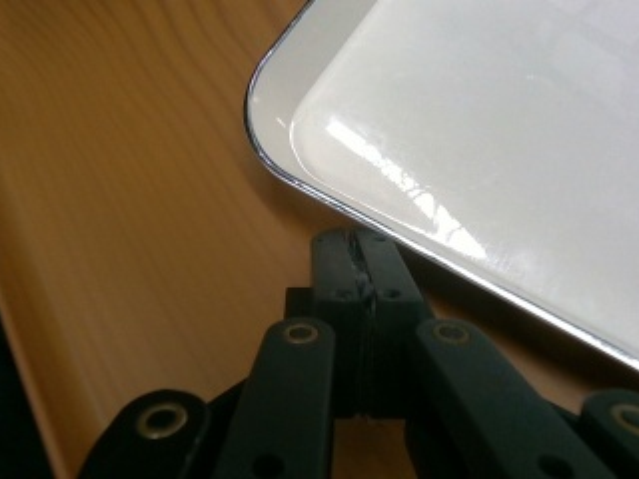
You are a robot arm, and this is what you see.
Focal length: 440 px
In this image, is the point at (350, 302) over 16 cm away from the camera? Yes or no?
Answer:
no
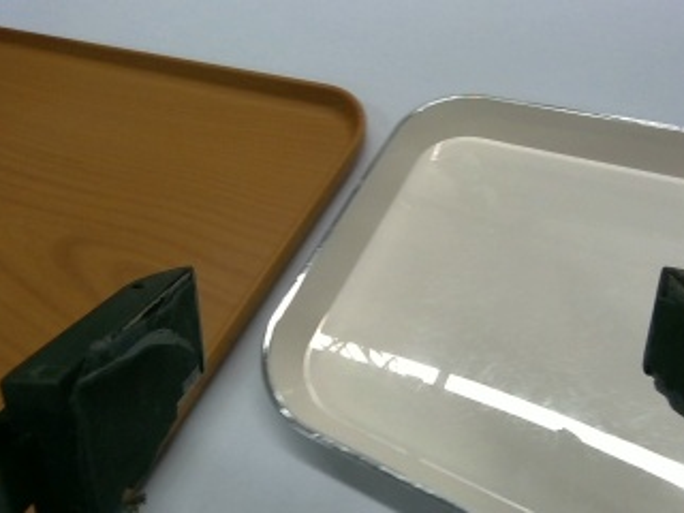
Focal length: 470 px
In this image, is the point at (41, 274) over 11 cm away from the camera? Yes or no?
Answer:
yes
